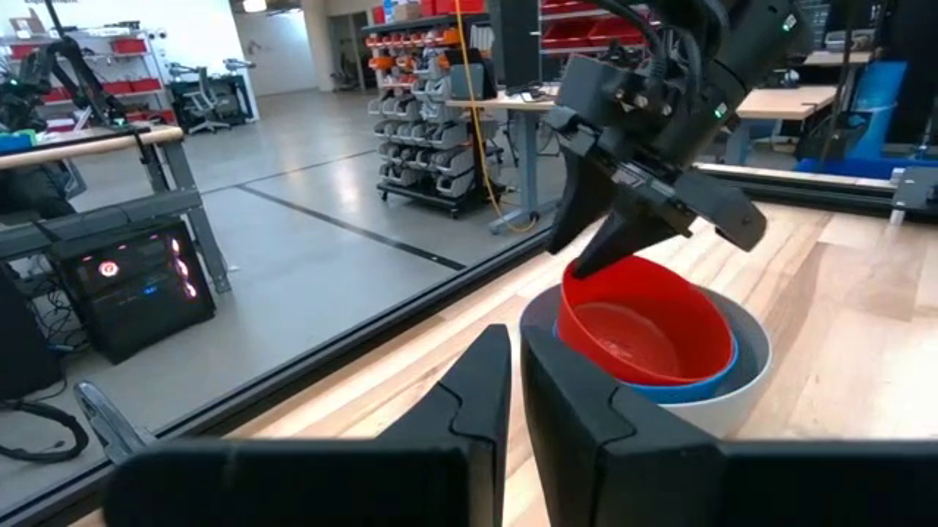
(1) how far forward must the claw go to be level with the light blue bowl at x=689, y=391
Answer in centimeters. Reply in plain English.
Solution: To be level with the light blue bowl at x=689, y=391, the gripper must still advance 11.3 cm.
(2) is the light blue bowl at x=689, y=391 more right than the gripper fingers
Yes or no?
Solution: Yes
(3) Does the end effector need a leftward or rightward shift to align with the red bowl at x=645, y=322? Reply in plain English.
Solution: To reach the red bowl at x=645, y=322, the hand has to go right.
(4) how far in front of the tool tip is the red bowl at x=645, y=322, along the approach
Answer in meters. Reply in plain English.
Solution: Along the gripper's pointing direction, the red bowl at x=645, y=322 lies ahead of the fingertips by 0.202 m.
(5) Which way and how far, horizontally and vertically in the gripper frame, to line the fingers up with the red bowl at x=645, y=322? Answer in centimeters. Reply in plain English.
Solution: The sideways and vertical offset from the gripper's axis to the red bowl at x=645, y=322 is 11.0 cm to the right and 9.4 cm down.
